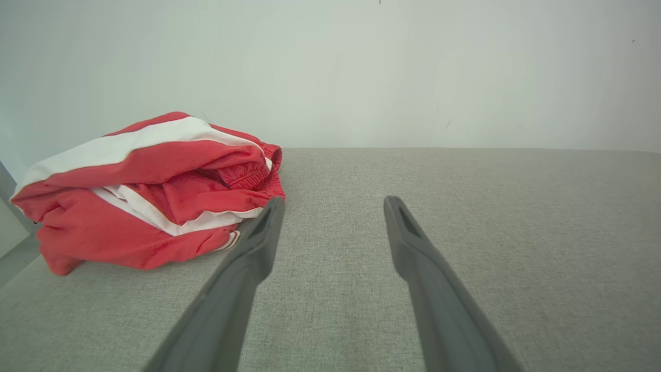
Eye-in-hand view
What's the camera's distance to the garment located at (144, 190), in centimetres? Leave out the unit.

23.8

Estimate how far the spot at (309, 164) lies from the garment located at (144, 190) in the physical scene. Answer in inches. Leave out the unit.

8.5

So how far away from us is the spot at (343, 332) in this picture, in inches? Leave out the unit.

7.2

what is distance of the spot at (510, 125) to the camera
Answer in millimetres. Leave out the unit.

600

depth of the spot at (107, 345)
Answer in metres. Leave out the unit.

0.180

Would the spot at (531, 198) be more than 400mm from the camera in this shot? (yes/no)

no

